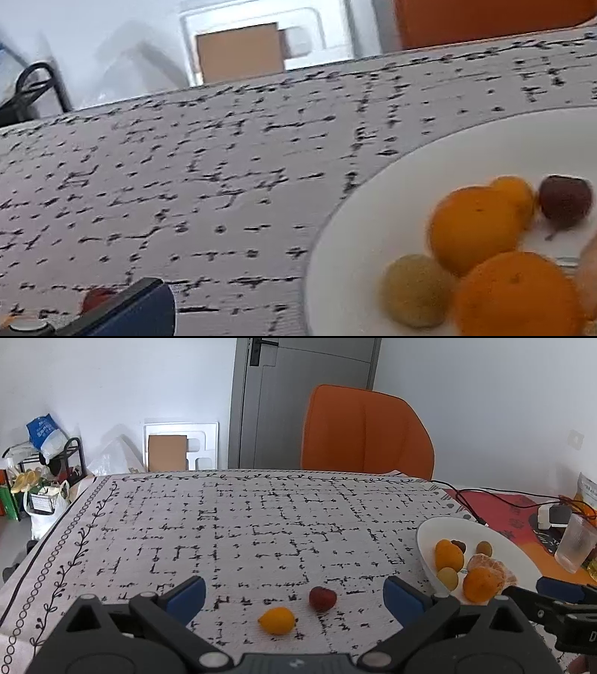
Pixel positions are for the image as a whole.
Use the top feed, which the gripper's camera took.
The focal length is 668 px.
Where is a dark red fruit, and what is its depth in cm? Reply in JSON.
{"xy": [565, 199], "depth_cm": 28.4}
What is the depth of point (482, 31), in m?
0.731
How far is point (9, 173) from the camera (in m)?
0.490
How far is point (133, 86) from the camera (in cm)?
172.2
